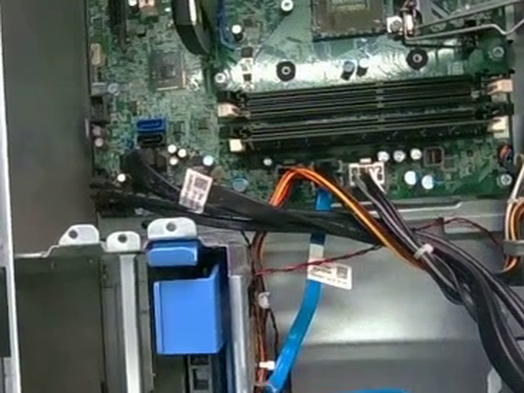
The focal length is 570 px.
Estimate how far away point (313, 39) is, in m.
0.330
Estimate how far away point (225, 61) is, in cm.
33.8
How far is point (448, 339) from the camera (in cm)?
33.8
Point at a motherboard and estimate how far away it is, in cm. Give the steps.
Pixel: (257, 46)
Endpoints: (90, 48), (510, 48)
Size in the image = 510 − 90 = 420 px
Actual size ≈ 24.6 cm
Distance = focal length × actual size ÷ size in the image = 570 × 24.6 ÷ 420 = 33.4 cm
